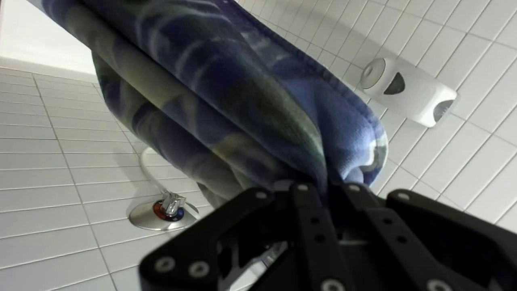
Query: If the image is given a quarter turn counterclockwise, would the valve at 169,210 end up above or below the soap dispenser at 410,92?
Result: Below.
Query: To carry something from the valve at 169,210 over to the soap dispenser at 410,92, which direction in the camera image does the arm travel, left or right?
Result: Right.
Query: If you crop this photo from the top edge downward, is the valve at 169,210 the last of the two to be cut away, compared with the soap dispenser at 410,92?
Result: Yes.
